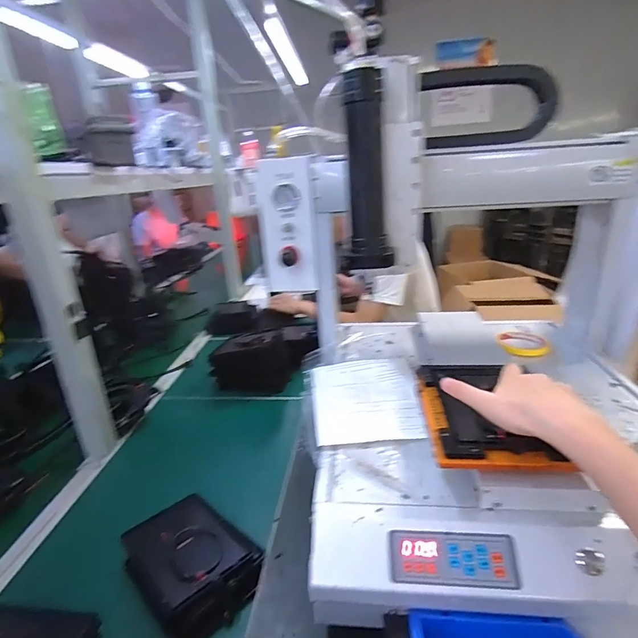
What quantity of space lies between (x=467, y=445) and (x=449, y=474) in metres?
0.058

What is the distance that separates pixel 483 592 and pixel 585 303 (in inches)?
23.22

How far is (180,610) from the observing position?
462mm

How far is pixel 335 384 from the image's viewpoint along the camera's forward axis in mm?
644

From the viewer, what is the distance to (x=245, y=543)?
21.49 inches

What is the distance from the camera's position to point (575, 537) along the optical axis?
0.376 m

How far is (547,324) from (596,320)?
11.5 centimetres

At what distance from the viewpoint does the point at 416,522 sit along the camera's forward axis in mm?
398

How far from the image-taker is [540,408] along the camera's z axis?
34.5cm

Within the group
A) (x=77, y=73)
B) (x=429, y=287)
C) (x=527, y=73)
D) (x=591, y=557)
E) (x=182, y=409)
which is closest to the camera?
(x=591, y=557)

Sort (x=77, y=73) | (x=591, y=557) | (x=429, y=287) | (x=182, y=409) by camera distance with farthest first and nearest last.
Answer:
1. (x=77, y=73)
2. (x=429, y=287)
3. (x=182, y=409)
4. (x=591, y=557)

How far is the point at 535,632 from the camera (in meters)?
0.416

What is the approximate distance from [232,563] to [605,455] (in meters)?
0.438

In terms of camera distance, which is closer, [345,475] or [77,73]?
[345,475]

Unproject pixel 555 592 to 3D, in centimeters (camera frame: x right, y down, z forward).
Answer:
(21.1, 24.4, 35.4)

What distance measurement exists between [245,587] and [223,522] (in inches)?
3.91

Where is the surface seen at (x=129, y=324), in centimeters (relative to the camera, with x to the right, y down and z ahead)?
(-69.9, 2.2, 146.7)

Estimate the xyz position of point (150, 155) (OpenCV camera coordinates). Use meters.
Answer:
(-0.506, -0.489, 1.190)

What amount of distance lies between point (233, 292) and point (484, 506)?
1565 mm

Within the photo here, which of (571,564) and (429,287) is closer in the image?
(571,564)

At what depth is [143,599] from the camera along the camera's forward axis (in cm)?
49.8

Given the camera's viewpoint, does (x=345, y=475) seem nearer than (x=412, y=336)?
Yes

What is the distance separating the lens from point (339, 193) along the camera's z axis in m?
0.679
